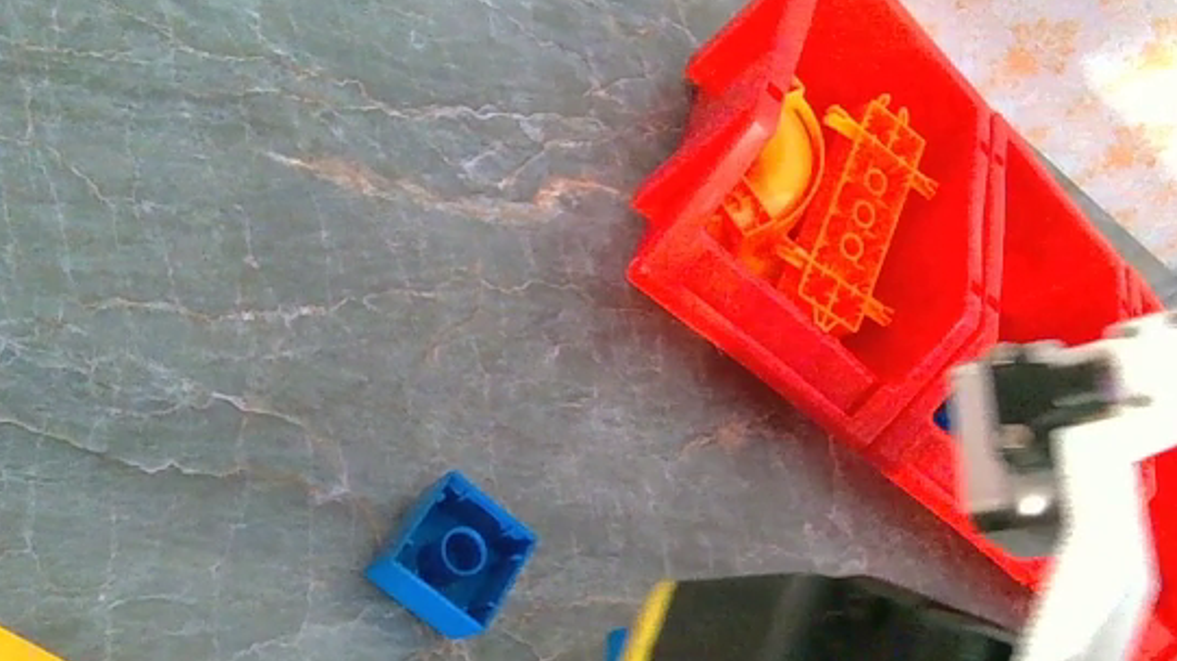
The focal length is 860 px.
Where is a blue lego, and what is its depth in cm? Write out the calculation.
Location: (460, 551)
Edges: (414, 614), (496, 505)
Span in pixels = sqrt((496 - 414)^2 + (614 - 505)^2) = 136 px
Actual span ≈ 3.6 cm
Depth = focal length * actual span / span in pixels = 860 * 3.6 / 136 = 22.8 cm
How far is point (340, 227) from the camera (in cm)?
25.7
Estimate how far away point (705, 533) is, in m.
0.312
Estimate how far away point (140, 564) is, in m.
0.199
